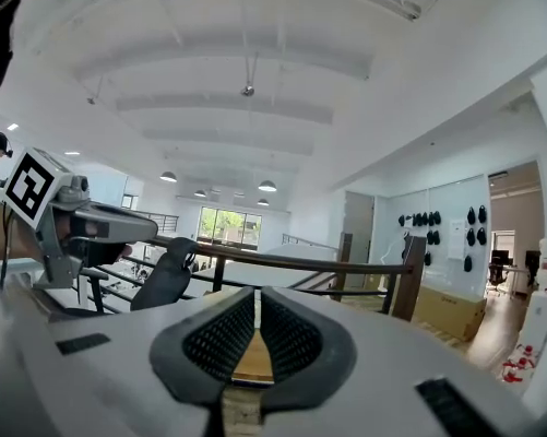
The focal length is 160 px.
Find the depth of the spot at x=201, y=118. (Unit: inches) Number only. 135
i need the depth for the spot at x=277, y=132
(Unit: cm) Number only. 398
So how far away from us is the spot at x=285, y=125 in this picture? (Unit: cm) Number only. 362
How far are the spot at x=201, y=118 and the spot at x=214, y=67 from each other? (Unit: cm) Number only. 163
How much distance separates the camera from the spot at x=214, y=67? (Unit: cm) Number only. 202
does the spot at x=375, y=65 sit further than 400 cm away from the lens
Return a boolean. False
